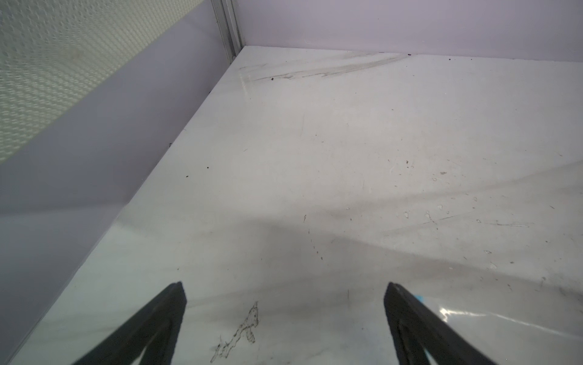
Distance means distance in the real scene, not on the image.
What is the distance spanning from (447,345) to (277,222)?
0.156 m

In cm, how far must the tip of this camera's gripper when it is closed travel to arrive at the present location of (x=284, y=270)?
9.2

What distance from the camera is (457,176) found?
0.212 m

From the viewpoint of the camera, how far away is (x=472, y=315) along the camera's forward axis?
0.152 m

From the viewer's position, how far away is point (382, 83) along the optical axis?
1.004ft

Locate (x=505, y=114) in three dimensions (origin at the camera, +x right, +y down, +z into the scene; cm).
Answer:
(26.6, -7.4, 24.8)

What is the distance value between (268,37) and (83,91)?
393mm

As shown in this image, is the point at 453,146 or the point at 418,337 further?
the point at 453,146

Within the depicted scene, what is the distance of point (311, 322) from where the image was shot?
0.526 feet

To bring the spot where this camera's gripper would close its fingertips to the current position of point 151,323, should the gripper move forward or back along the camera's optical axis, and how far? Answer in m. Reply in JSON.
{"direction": "back", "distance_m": 0.021}

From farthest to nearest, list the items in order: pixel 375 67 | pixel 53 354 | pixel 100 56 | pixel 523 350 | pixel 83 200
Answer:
1. pixel 375 67
2. pixel 83 200
3. pixel 53 354
4. pixel 523 350
5. pixel 100 56

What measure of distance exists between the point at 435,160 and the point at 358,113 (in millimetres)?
106

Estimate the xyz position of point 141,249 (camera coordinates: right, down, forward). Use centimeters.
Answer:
(-14.8, 6.6, 20.9)

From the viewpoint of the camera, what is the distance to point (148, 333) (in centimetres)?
7.2

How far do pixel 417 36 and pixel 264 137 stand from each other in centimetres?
31.2

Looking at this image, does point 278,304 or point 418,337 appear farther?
point 278,304

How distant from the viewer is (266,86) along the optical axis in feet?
1.100

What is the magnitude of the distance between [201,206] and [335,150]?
0.166 metres

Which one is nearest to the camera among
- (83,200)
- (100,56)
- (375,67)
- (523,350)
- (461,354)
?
(461,354)

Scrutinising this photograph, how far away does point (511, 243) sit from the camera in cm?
17.4

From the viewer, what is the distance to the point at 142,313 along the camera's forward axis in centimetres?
7.5

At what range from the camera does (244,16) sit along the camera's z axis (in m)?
0.409

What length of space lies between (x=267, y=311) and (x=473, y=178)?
9.21 inches

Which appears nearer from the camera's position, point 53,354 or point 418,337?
point 418,337

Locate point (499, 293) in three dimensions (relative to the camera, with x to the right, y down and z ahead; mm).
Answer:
(163, 81, 157)

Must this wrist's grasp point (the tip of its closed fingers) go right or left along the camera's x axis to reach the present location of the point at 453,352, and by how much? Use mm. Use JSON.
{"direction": "right", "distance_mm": 50}

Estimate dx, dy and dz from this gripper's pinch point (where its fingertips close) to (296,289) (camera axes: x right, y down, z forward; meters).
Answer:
(0.009, 0.036, 0.080)
